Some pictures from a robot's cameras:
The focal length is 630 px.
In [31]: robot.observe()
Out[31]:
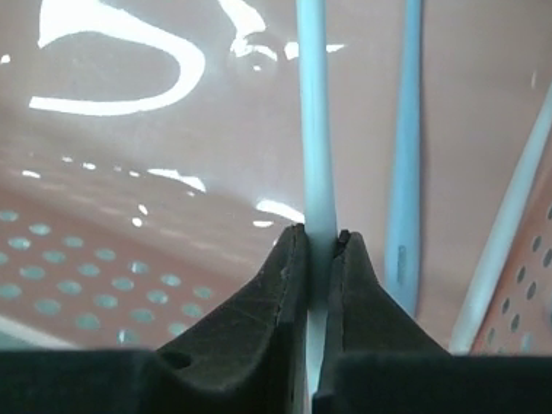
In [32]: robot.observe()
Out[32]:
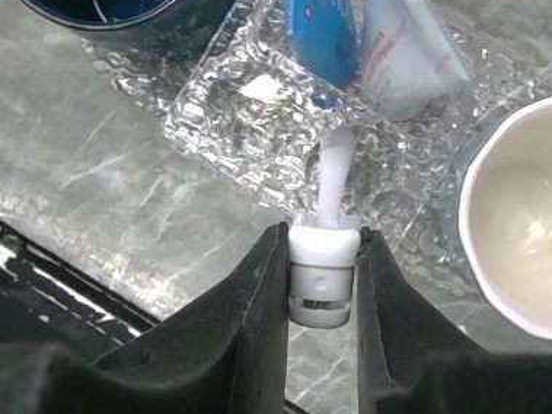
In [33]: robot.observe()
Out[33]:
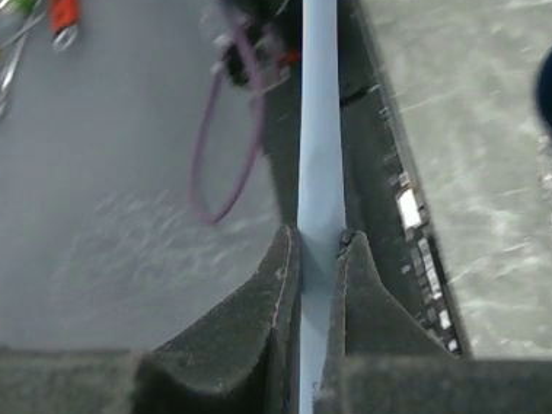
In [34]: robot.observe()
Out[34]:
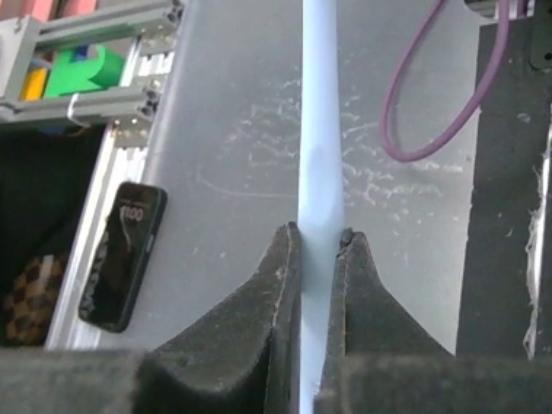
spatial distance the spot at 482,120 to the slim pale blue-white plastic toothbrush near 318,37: 15in
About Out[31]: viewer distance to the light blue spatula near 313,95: 5in
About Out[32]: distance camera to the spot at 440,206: 12in
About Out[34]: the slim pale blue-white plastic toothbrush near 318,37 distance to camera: 5in
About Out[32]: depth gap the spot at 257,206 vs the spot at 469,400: 12in
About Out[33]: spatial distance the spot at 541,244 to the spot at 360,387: 17in
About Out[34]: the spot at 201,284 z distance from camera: 24in
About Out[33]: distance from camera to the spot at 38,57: 33in
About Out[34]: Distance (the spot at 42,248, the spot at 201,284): 20in
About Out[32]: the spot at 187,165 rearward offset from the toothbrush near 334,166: 8in
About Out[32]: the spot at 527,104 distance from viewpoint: 12in
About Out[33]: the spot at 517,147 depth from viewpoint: 18in
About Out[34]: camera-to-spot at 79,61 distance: 34in
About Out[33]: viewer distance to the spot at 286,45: 23in
